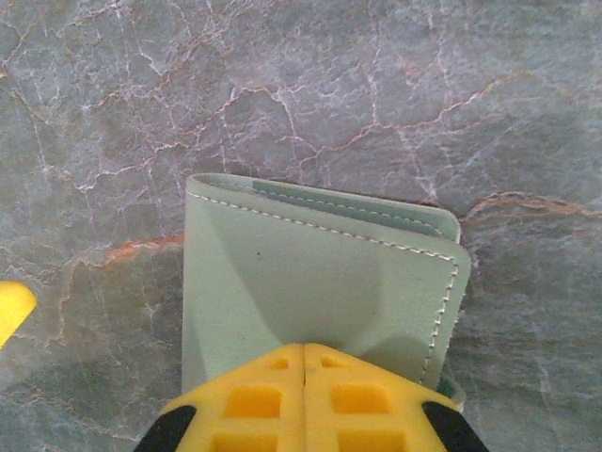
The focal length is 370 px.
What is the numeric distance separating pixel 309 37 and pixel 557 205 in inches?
2.84

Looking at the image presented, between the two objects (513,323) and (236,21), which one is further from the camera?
(236,21)

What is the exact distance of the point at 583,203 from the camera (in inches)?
3.00

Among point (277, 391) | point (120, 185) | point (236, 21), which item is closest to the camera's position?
point (277, 391)

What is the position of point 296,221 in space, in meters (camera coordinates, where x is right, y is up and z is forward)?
(-0.002, 0.000, 0.092)

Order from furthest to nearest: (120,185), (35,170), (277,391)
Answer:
(35,170) → (120,185) → (277,391)

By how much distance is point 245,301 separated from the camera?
0.101m

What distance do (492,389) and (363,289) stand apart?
4.1cm

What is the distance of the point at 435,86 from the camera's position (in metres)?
0.085

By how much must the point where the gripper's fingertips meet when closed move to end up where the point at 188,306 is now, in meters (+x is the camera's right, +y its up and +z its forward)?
(-0.036, 0.010, 0.018)

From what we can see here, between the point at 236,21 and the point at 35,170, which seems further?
the point at 35,170

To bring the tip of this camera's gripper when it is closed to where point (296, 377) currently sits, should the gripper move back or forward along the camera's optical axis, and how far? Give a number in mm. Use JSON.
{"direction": "back", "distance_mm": 20}

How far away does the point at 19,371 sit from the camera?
0.196 metres

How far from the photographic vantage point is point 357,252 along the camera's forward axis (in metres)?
0.088

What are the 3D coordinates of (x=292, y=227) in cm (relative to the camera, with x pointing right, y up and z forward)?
(-0.3, -0.1, 9.3)

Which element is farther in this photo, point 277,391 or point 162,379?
point 162,379

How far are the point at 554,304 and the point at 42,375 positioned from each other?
0.224m

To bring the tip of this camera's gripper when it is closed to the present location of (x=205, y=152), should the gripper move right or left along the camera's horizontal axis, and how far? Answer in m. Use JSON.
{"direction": "left", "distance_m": 0.032}

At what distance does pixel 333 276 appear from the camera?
0.090 m

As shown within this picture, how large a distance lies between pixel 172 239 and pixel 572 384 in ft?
0.398

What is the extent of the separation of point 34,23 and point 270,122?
0.118 metres

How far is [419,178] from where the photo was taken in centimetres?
9.0

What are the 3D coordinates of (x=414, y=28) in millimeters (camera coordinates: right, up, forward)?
(26, 45, 85)

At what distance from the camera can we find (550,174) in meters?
0.078

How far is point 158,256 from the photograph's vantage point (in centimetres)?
13.5

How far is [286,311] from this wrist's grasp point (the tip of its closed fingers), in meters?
0.014

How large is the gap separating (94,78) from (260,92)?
74 millimetres
